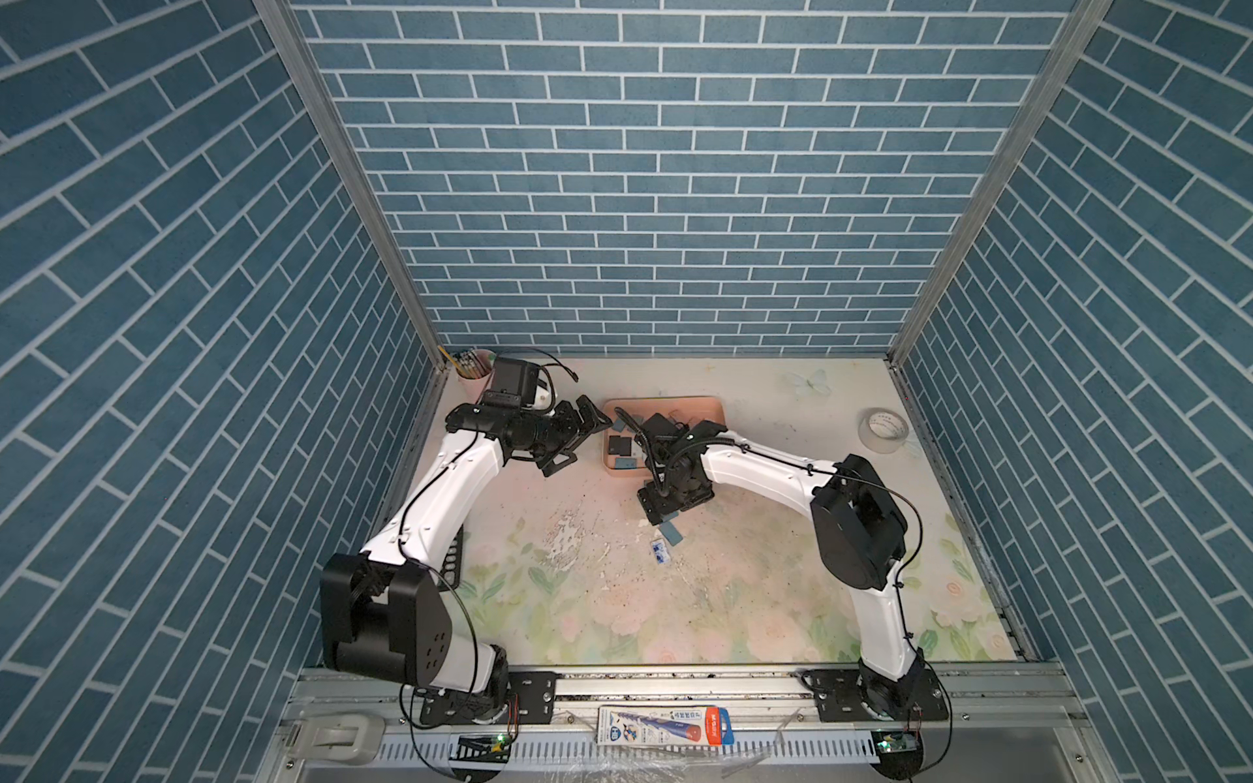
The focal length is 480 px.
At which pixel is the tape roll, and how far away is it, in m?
(882, 430), 1.101 m
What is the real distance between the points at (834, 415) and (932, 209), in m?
0.47
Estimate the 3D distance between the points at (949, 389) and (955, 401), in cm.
3.4
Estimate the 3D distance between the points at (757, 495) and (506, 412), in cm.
34.0
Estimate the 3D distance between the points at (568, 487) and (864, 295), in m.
0.81
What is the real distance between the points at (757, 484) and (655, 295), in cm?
63.2
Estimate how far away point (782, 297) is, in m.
1.12
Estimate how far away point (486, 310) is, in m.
1.17
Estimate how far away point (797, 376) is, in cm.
119.8
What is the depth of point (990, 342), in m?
0.94
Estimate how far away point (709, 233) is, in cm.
100.6
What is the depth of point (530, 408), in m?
0.76
